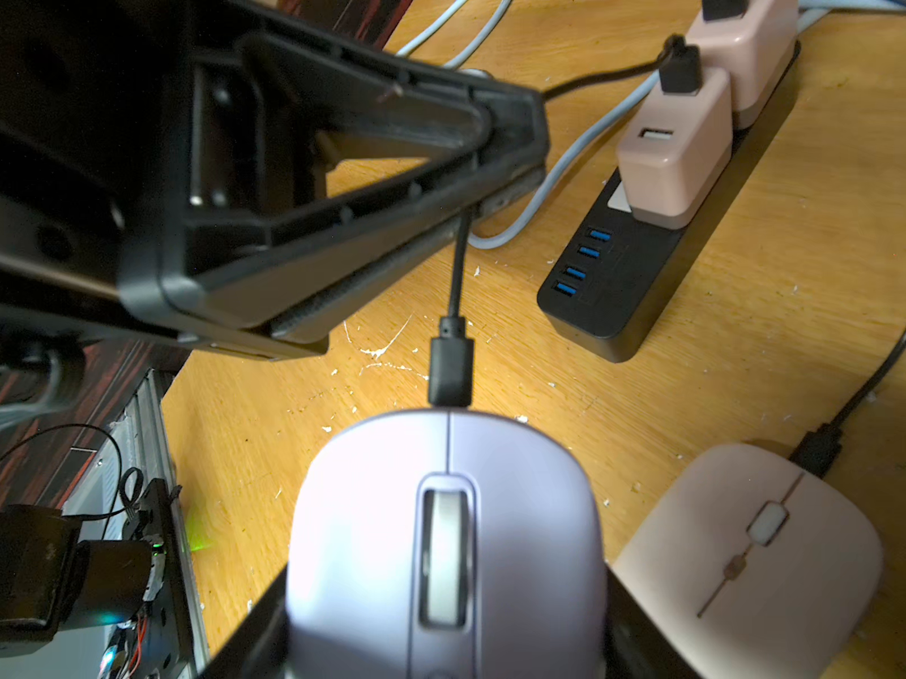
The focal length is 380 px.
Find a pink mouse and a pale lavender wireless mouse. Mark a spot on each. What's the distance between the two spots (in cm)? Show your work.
Pink mouse: at (750, 546), depth: about 13.0 cm
Pale lavender wireless mouse: at (443, 528), depth: about 6.4 cm
Difference across the image: about 11.3 cm
Depth difference = 13.0 - 6.4 = 6.6 cm
Straight-line distance = sqrt(difference across the image^2 + depth difference^2) = sqrt(11.3^2 + 6.6^2) = 13.1 cm
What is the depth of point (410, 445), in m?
0.069
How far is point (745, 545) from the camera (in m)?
0.130
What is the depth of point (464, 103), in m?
0.082
